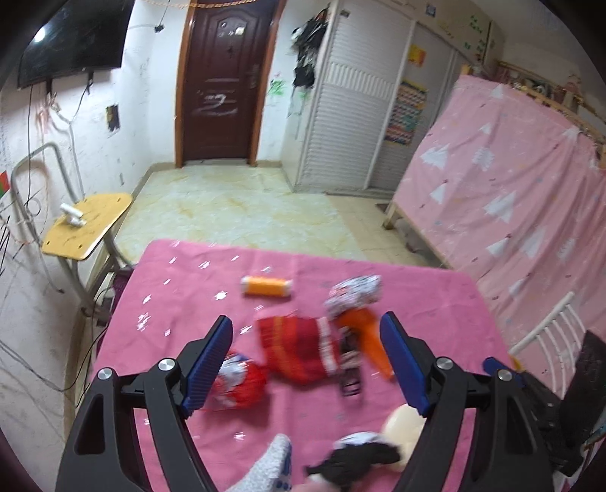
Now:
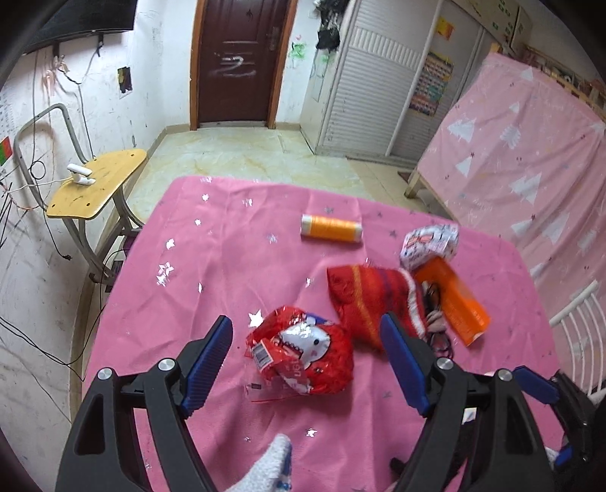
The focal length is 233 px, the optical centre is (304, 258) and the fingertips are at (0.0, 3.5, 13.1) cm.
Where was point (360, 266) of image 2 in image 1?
[284, 317]
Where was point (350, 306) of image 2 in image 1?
[269, 348]
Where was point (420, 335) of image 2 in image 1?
[330, 371]
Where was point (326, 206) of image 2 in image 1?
[267, 265]
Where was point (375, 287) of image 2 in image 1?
[291, 334]
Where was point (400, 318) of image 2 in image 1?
[310, 358]
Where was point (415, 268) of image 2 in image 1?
[336, 316]
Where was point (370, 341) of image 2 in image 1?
[285, 375]
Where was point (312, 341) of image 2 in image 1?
[232, 372]
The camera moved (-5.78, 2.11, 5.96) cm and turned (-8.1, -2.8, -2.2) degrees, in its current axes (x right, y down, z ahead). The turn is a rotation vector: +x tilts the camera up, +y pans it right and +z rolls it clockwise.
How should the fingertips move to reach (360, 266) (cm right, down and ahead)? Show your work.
Match in image 1: (284, 317)
Lens distortion: small
Corrected for the turn = (284, 317) rotated by (8.1, 2.8, 2.2) degrees = (294, 282)
Parallax in x = 294 - 360 = -66 px
Pixels from centre = 294 - 304 = -10 px
Depth = (focal length * move right - pixels from centre * move ahead) / parallax = (233 * (-5.78) - (-10) * 5.96) / (-66) = (-1346.74 - (-59.6)) / (-66) = -1287.14 / (-66) = 19.5 cm
Right of the camera = (x - centre x) * depth / focal length = (360 - 304) * 19.5 / 233 = 4.7 cm
Down from the camera = (y - centre y) * depth / focal length = (266 - 258) * 19.5 / 233 = 0.7 cm
From the fingertips = (right, down, depth) - fingertips = (4.7, 0.7, 19.5) - (0.0, 3.5, 13.1) = (4.7, -2.8, 6.4) cm
Would the fingertips close on that exact spot? no
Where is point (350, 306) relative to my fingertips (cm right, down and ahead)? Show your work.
Match in image 1: (269, 348)
Lens distortion: small
Corrected for the turn = (269, 348) rotated by (8.1, 2.8, 2.2) degrees = (279, 310)
Parallax in x = 279 - 350 = -71 px
Pixels from centre = 279 - 304 = -25 px
Depth = (focal length * move right - pixels from centre * move ahead) / parallax = (233 * (-5.78) - (-25) * 5.96) / (-71) = (-1346.74 - (-149)) / (-71) = -1197.74 / (-71) = 16.9 cm
Right of the camera ~ 3.5 cm
Down from the camera ~ 3.6 cm
From the fingertips = (right, down, depth) - fingertips = (3.5, 3.6, 16.9) - (0.0, 3.5, 13.1) = (3.5, 0.1, 3.8) cm
Would the fingertips close on that exact spot? no
